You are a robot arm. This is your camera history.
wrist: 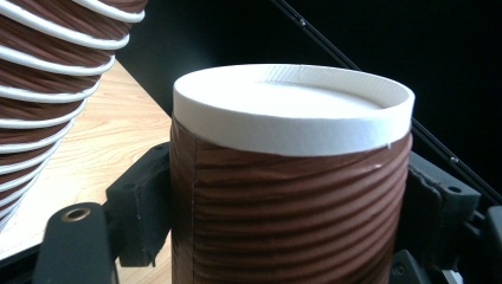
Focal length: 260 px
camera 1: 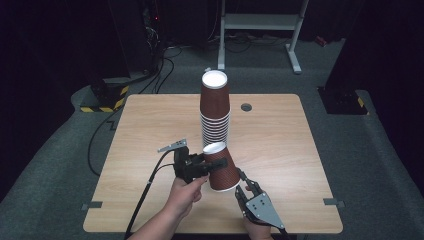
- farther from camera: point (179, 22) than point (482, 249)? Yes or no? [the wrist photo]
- Yes
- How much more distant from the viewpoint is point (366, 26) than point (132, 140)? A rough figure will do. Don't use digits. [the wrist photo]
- Sixty-four centimetres
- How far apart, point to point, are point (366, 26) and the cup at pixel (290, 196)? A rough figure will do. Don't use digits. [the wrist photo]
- One hundred seventeen centimetres
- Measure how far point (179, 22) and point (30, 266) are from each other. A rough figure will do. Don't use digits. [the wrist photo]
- One hundred forty-one centimetres
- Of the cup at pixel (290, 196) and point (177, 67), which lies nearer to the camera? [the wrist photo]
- The cup at pixel (290, 196)
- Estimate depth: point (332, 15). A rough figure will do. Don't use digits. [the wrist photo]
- One hundred seven centimetres
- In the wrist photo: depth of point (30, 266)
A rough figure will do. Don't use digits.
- Six centimetres
